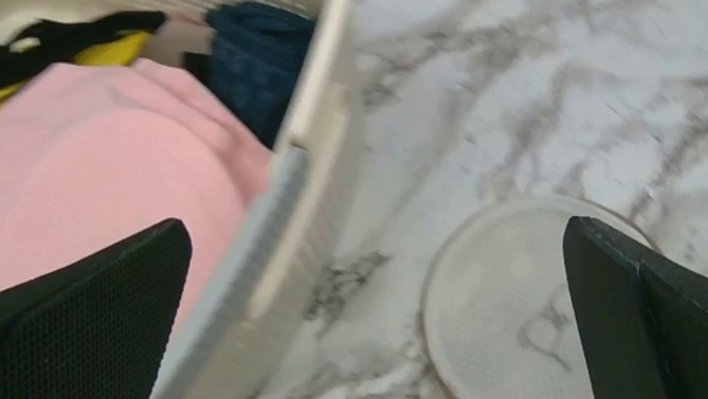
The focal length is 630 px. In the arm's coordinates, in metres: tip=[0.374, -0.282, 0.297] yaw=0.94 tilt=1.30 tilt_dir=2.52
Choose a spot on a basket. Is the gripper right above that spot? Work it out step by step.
Basket: at (334, 16)
Where the gripper would land: (410, 359)
Gap right in the picture ~ -0.025 m
Gap up in the picture ~ 0.123 m
Picture right, in the arm's axes = (cos(yaw), sin(yaw)) = (cos(0.94), sin(0.94)) = (0.590, 0.808)
Picture up, in the arm's axes = (-sin(yaw), cos(yaw)) = (-0.808, 0.590)
Move = gap right * picture right + gap up * picture up = -0.025 * (0.590, 0.808) + 0.123 * (-0.808, 0.590) = (-0.114, 0.052) m
Goal = tip + move = (0.374, -0.282) + (-0.114, 0.052) = (0.260, -0.230) m
Length of the move = sqrt((-0.114)**2 + 0.052**2) = 0.125 m
Lined up (within 0.02 m)? 0.125 >= 0.02, so no
